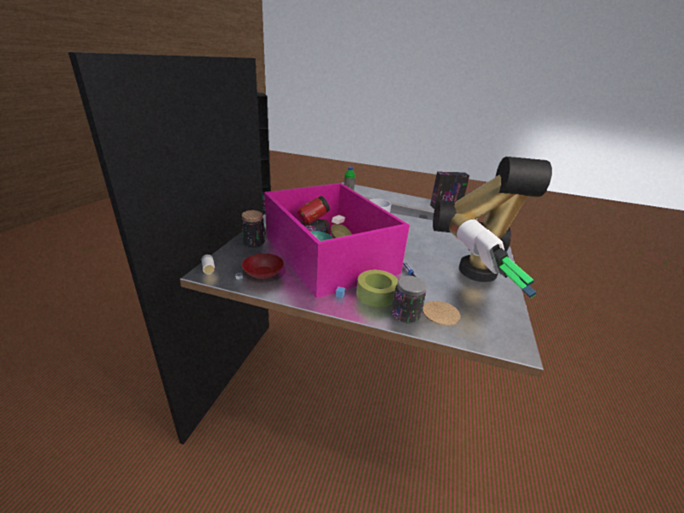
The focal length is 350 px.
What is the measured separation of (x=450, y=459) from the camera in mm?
1476

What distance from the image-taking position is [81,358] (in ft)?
5.934

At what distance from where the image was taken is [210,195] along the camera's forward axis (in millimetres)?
1293

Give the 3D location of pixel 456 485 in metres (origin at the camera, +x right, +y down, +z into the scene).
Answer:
(0.457, 0.916, 1.388)

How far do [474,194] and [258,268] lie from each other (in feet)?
2.166

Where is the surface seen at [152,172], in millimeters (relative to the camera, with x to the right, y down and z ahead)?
(-551, -245, 1008)

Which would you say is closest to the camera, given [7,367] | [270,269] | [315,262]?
[315,262]

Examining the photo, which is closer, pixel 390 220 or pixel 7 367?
pixel 390 220

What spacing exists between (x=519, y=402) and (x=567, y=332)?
79.3cm

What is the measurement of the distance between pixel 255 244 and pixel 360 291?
429 mm

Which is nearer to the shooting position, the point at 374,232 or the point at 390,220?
the point at 374,232

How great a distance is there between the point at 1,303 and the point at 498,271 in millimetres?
2797

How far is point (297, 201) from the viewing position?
1233 millimetres

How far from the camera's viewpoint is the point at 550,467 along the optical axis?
147.6cm

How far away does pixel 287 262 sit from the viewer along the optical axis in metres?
1.103

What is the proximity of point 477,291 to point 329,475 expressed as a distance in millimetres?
963

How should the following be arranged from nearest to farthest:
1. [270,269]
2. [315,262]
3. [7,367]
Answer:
[315,262]
[270,269]
[7,367]

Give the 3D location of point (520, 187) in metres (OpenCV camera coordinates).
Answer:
(0.438, -0.169, 0.851)

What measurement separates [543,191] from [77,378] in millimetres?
2128

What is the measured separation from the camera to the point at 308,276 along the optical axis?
0.977 m

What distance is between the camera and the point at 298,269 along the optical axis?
3.382 feet

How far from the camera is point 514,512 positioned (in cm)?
131.7

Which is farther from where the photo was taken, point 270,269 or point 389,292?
point 270,269
